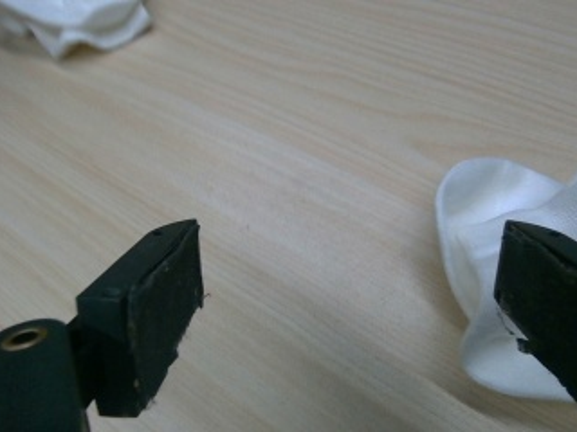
Would you say the spot at pixel column 56, row 168 is behind the spot at pixel column 419, row 240, depth-wise, from the camera's view?
yes
The spot at pixel column 186, row 166 is how far from the camera, in m?
0.191 m
I'd like the distance from the camera to the spot at pixel column 60, row 260. In m, please.
0.170 m
how far away is the spot at pixel column 192, row 384 from the camera in this shot
In m, please.
0.137 m
What's the depth to the spot at pixel column 568, row 155, in m?
0.174 m
